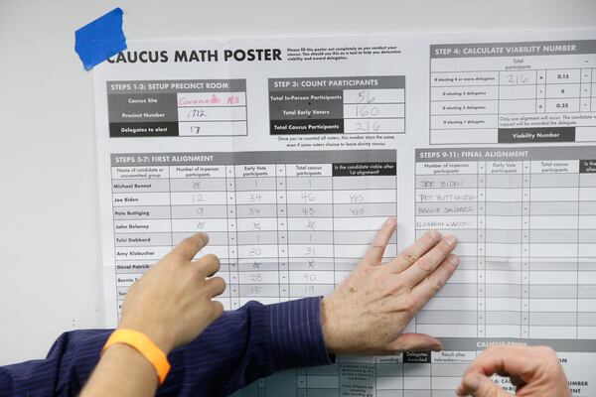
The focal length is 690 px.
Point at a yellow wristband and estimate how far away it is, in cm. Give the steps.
Pixel: (142, 349)
Opposite edges: (114, 330), (169, 368)
Apparent size = sqrt((169 - 114)**2 + (368 - 330)**2) = 67 px
Physical size ~ 6.8 cm
Distance = focal length * physical size / apparent size = 690 * 6.8 / 67 = 70.0 cm
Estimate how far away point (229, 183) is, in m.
0.874
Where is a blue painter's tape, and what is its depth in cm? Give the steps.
Pixel: (100, 39)
Opposite edges: (80, 60), (122, 12)
Apparent size = sqrt((122 - 80)**2 + (60 - 12)**2) = 64 px
Physical size ~ 7.9 cm
Distance = focal length * physical size / apparent size = 690 * 7.9 / 64 = 85.2 cm
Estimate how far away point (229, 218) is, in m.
0.878
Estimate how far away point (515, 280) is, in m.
0.864
